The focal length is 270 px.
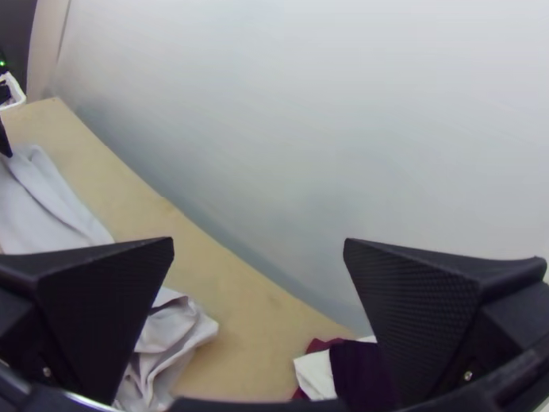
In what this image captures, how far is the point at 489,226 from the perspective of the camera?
0.44 m

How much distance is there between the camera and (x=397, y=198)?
507 millimetres

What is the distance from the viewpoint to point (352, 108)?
0.47 meters

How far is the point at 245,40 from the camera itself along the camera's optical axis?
0.49 metres

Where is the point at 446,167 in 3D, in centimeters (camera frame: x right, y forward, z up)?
(32.8, 44.1, 6.4)

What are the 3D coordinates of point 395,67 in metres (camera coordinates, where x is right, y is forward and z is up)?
(0.220, 0.405, 0.240)

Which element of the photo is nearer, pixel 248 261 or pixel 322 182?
pixel 322 182

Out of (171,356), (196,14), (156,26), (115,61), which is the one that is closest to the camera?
(171,356)

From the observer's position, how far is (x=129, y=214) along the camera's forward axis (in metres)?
0.51

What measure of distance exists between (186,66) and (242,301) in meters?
0.54

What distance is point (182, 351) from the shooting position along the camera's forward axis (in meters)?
0.33

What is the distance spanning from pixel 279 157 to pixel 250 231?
215 millimetres

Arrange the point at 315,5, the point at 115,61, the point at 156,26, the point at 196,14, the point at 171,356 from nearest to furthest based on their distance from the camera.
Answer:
the point at 171,356 < the point at 315,5 < the point at 196,14 < the point at 156,26 < the point at 115,61

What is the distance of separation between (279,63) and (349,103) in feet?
0.52

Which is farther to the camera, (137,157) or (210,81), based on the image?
(137,157)

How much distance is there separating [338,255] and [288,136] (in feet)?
0.95

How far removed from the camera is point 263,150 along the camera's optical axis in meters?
0.58

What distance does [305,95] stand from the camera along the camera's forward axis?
1.622 feet

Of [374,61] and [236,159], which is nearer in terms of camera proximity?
[374,61]

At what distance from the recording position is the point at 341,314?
686 millimetres

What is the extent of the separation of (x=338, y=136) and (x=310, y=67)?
14.4 centimetres

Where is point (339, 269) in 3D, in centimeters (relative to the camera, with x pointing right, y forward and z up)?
(15.6, 62.9, -15.4)

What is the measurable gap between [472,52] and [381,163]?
11.32 inches
